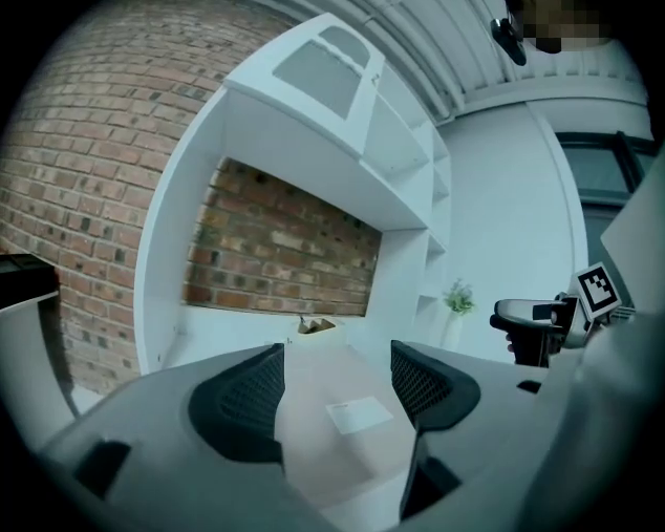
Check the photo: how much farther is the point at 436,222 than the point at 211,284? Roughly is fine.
roughly 0.35 m
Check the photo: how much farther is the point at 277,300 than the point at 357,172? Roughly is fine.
roughly 0.20 m
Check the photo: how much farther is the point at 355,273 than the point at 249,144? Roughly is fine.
roughly 0.46 m
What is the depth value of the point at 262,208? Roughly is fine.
roughly 0.50 m
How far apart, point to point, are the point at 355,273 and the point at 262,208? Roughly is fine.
roughly 0.49 m
